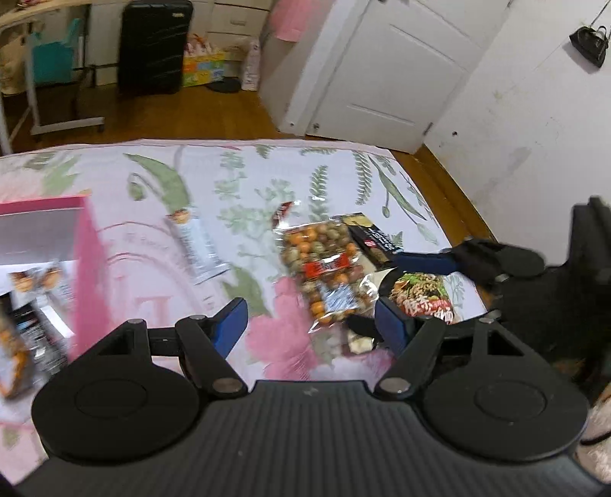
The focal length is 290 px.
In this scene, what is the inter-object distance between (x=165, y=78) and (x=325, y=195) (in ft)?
4.285

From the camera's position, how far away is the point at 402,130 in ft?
5.246

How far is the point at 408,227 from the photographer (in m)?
0.501

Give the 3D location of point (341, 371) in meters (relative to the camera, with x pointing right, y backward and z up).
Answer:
(0.036, -0.303, -0.153)

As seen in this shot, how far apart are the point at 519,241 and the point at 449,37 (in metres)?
1.152

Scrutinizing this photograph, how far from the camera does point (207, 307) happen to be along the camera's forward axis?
296mm

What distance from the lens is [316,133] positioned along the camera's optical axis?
1441 millimetres

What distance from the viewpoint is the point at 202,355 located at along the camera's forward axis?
0.074m

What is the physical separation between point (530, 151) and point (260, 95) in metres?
1.564

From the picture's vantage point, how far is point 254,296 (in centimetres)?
32.2

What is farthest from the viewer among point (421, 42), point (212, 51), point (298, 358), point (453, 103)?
point (453, 103)

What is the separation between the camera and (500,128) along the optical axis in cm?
124.3

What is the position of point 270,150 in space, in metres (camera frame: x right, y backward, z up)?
(-0.072, -0.516, 0.165)

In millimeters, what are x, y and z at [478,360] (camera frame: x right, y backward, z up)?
(47, -64, -34)

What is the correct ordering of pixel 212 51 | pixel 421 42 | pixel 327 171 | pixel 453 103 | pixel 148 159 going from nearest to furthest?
1. pixel 148 159
2. pixel 327 171
3. pixel 421 42
4. pixel 212 51
5. pixel 453 103

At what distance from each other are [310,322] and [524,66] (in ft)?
5.632

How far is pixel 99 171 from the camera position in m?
0.347

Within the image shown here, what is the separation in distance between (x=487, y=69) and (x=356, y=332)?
1731 mm

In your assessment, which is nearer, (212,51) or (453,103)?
(212,51)

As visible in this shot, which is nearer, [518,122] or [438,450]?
[438,450]

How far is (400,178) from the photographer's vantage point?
62.0 centimetres

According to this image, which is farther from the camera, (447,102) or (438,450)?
(447,102)

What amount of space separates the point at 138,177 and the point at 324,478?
440 mm
